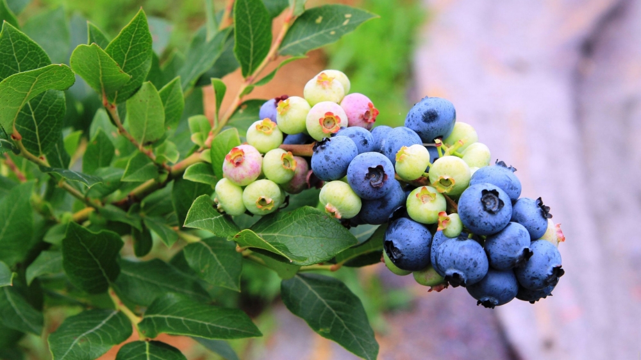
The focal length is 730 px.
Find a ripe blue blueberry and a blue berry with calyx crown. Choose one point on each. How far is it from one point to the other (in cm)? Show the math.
Ripe blue blueberry: pixel (484, 209), depth ≈ 19.5 cm
Blue berry with calyx crown: pixel (407, 244), depth ≈ 20.4 cm
Difference across the image ≈ 2.2 cm
Depth difference = 20.4 - 19.5 = 0.9 cm
Total distance = sqrt(difference across the image^2 + depth difference^2) = sqrt(2.2^2 + 0.9^2) = 2.4 cm
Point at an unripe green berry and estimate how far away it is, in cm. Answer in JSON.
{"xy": [450, 175], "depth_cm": 20.4}
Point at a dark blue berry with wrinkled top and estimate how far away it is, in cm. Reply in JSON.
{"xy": [432, 118], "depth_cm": 22.1}
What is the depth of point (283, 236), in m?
0.223
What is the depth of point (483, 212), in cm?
19.4
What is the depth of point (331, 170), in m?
0.210
